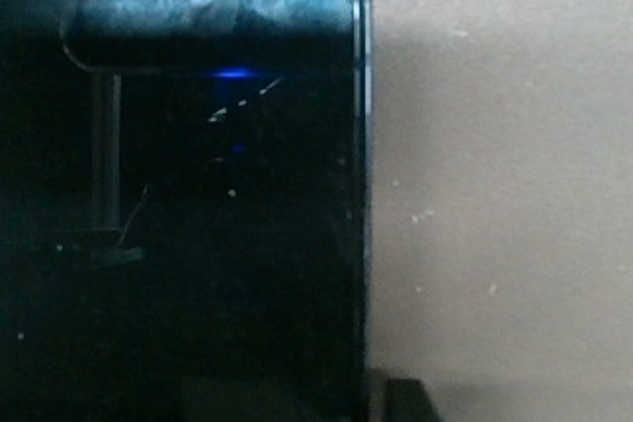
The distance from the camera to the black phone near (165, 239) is 13.4 cm.
